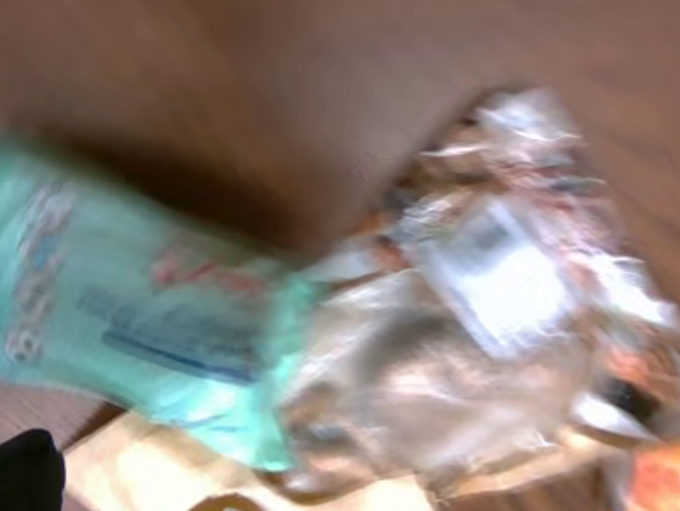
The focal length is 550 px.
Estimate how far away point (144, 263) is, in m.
0.167
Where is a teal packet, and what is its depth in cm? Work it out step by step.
Pixel: (122, 304)
Endpoints: (102, 397), (167, 209)
Size in pixels = √((167 − 102)² + (397 − 209)²) = 199 px
Physical size ≈ 6.4 cm
Distance from the camera = focal length × physical size ÷ size in pixels = 550 × 6.4 ÷ 199 = 17.7 cm
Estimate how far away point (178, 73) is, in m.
0.180
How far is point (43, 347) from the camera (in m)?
0.175
